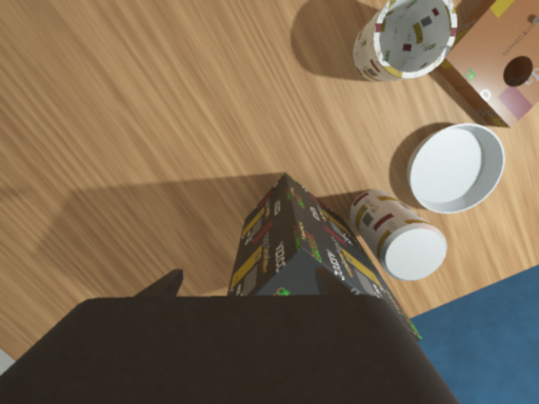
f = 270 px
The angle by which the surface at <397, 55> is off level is 0 deg.
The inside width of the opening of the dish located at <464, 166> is 0.11 m.
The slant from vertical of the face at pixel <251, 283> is 0 deg.
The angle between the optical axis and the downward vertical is 19 deg.
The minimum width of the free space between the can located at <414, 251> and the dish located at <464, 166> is 0.02 m.
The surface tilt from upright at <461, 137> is 90 deg.
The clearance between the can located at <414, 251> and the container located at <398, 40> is 0.13 m.
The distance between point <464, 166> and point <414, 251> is 0.18 m.
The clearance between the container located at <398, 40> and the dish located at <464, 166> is 0.08 m.
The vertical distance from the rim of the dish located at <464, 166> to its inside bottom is 0.02 m.
